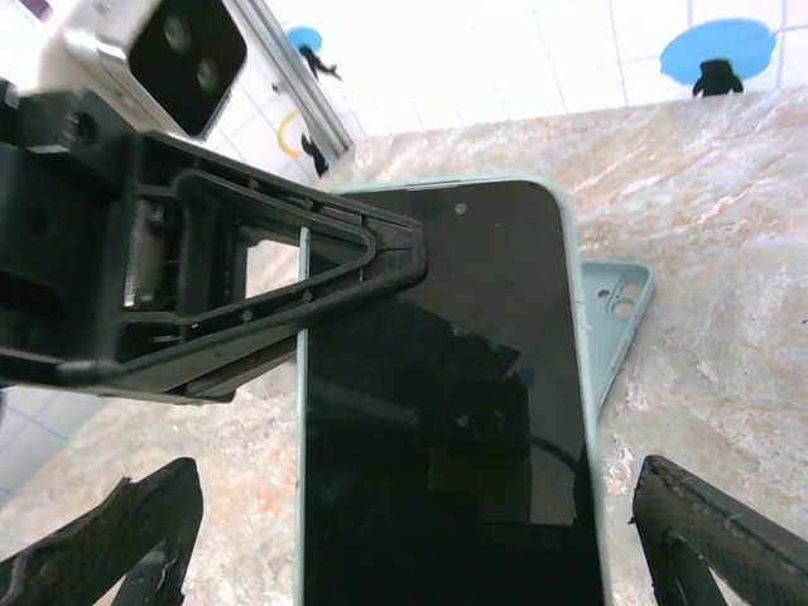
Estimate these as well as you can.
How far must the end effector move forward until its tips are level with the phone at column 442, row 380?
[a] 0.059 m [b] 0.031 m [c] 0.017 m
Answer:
b
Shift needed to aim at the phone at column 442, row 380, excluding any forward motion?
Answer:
right by 0.006 m, then up by 0.002 m
